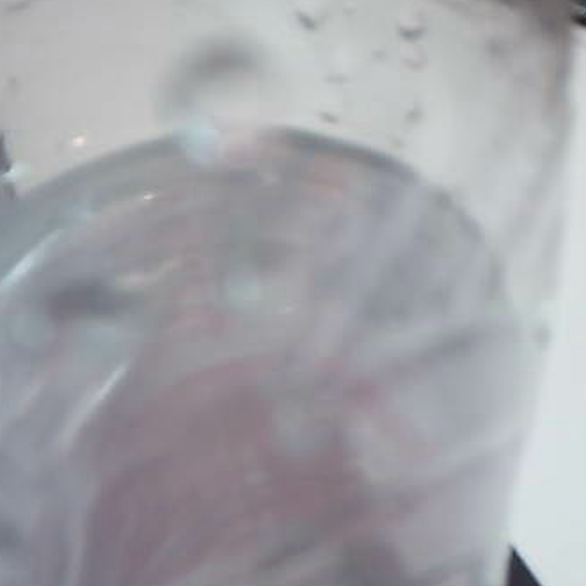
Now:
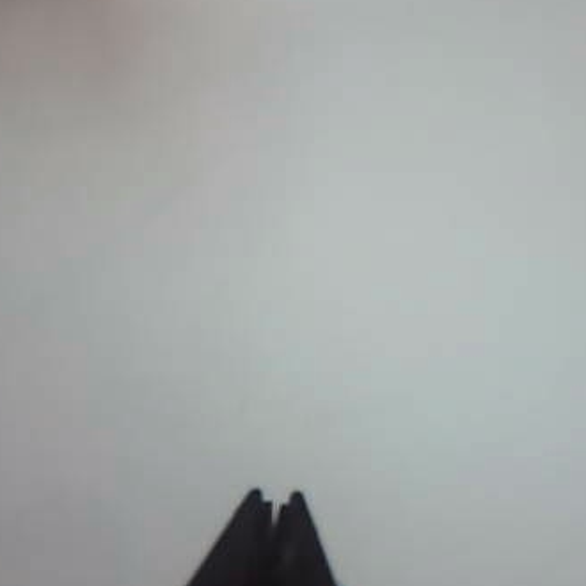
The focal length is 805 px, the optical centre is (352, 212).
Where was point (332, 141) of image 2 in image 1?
out of view
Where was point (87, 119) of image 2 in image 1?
out of view
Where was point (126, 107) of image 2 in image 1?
out of view
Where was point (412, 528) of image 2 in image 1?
out of view
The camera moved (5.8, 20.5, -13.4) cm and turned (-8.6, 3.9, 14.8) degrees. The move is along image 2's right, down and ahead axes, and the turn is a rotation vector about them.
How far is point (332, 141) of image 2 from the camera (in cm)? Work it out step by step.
Same point in image 1: out of view, so can't triangulate
Depth by eye ≈ 21.0 cm
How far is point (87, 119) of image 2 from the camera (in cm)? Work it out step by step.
Same point in image 1: out of view, so can't triangulate
Depth by eye ≈ 22.5 cm
